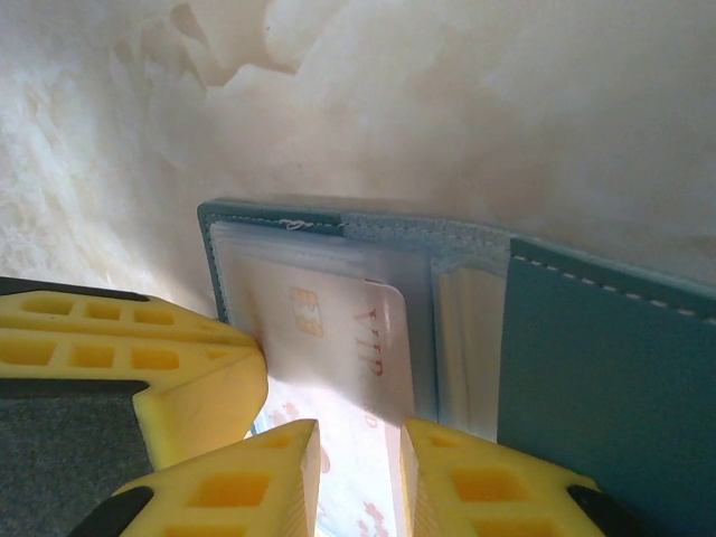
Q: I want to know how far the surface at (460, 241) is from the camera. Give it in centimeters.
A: Roughly 8.2 centimeters.
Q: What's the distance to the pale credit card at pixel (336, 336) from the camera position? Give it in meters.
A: The camera is 0.102 meters from the pale credit card at pixel (336, 336).
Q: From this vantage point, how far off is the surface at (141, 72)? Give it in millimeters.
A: 133 millimeters.
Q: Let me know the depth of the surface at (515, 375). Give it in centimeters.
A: It's about 7.4 centimeters away.
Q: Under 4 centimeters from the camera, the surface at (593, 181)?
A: no
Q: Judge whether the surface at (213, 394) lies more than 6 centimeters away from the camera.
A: yes
